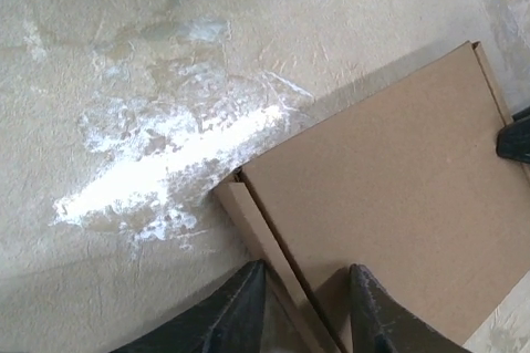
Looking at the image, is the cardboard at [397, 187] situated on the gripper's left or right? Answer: right
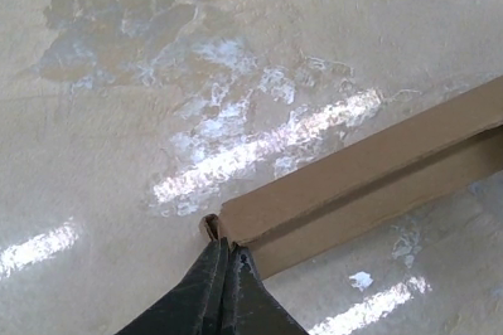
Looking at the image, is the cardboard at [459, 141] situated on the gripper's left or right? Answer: right
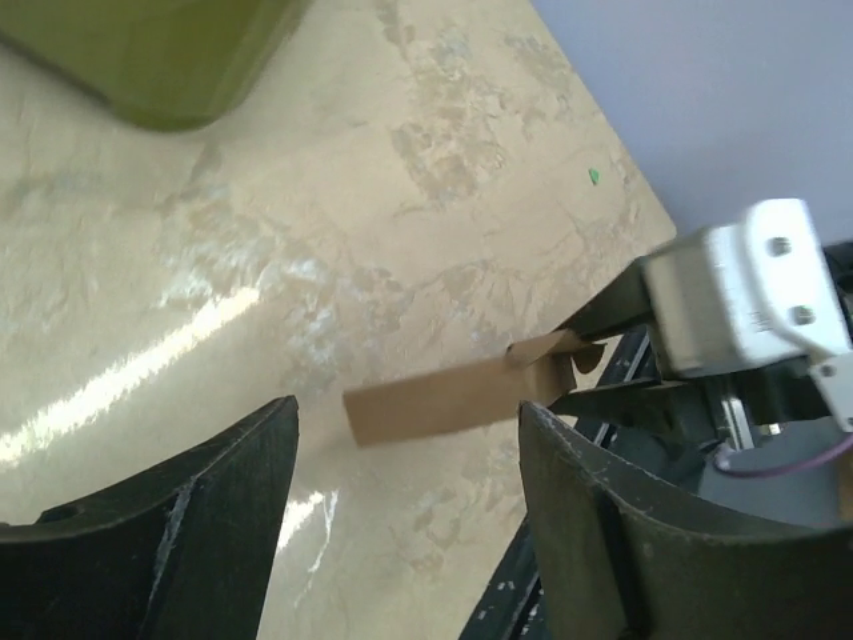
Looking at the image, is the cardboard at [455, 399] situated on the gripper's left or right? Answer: right
